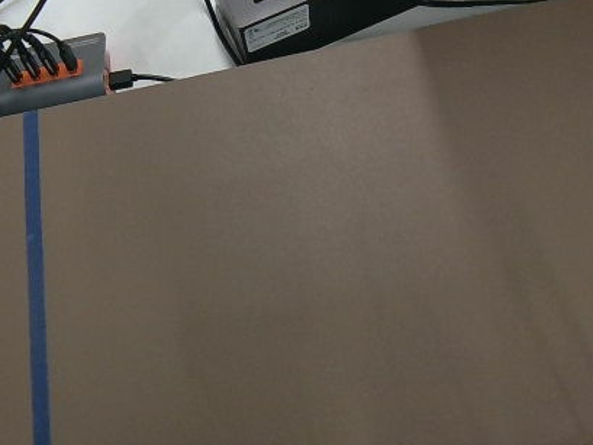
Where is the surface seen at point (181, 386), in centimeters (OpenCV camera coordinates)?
(-6.1, 8.8, 35.9)

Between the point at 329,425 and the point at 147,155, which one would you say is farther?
the point at 147,155

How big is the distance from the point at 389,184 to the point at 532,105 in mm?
96

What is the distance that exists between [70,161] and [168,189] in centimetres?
6.6

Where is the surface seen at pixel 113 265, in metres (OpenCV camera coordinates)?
(-0.105, 0.025, 0.382)

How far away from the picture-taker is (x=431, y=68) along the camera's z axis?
40.5 cm

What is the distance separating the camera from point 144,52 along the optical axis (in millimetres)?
541

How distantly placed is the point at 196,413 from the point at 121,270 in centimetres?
9.1

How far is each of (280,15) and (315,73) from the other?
86 mm

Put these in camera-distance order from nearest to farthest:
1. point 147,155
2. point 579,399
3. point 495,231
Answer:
point 579,399
point 495,231
point 147,155

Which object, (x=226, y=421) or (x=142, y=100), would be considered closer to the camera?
(x=226, y=421)

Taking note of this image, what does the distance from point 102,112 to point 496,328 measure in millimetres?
263

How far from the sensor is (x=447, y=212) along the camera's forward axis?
378mm

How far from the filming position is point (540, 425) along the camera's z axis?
0.343 m

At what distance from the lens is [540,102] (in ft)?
1.293

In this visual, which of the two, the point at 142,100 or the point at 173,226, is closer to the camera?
the point at 173,226

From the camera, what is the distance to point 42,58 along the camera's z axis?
0.492m

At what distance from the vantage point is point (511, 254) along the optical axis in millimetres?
369

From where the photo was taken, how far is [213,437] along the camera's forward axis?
351mm

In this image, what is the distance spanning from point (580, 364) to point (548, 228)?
0.237 ft

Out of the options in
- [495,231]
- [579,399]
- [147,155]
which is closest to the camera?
[579,399]

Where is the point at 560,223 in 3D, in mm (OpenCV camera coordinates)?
(142, 1, 372)

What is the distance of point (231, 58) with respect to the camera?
53.5cm
